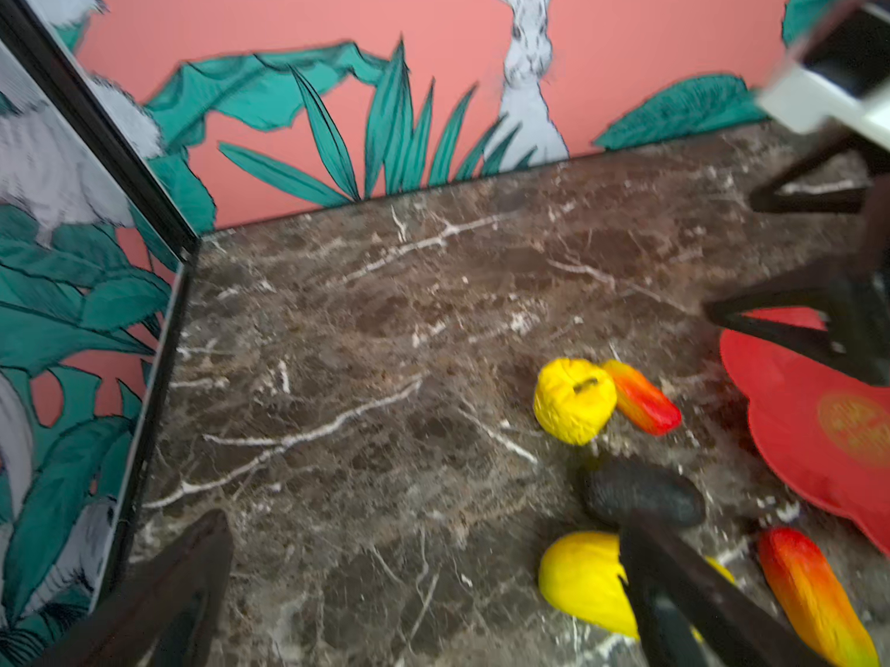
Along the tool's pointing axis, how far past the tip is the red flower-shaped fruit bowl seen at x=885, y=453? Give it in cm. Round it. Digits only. 17
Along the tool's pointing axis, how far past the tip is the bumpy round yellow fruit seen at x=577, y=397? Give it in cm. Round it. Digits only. 20
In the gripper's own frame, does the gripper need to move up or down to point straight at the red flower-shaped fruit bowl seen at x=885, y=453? down
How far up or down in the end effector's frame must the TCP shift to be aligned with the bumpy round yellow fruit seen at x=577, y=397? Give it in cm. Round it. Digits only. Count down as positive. +12
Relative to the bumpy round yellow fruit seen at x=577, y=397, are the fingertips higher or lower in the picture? lower
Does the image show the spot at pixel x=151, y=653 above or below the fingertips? below
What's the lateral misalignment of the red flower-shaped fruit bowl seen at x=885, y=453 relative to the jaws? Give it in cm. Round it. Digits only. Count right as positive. +38
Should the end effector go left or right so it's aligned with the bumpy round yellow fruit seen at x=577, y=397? right
